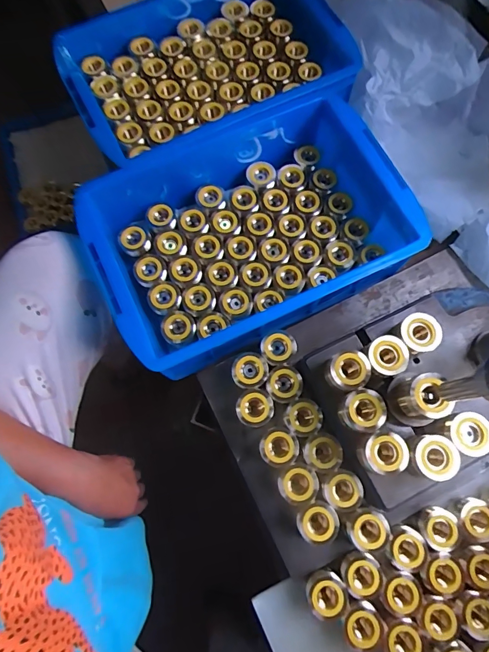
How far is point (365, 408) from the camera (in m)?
0.37
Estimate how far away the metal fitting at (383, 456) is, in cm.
38.0
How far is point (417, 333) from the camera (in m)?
0.39
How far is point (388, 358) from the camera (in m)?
0.38
